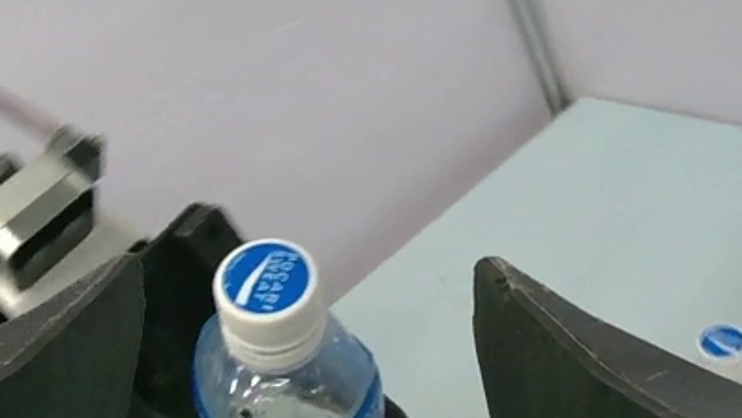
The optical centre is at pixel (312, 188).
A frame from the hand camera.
Question: Locate the large bottle relative to the gripper fingertips. Express the answer as x, y, z in cm on the camera axes x right, y down, z forward.
Answer: (-0.5, 4.3, 6.5)

